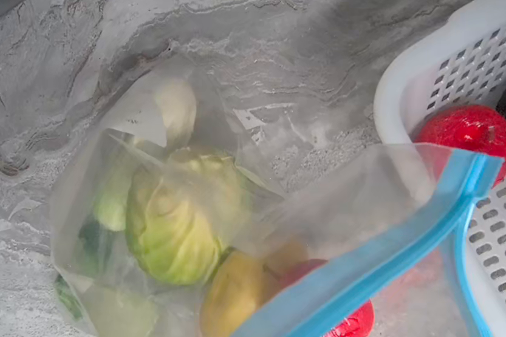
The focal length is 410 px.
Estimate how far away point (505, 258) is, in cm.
29.9
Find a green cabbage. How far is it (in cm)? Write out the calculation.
Pixel: (178, 228)
Opposite edges: (173, 284), (198, 149)
Apparent size = √((198 - 173)² + (284 - 149)²) = 137 px
Actual size ≈ 8.9 cm
Depth = focal length × actual size / apparent size = 410 × 8.9 / 137 = 26.6 cm
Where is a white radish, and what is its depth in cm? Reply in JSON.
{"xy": [175, 108], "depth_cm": 32.4}
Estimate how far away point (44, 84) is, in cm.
40.8
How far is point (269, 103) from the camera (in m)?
0.36
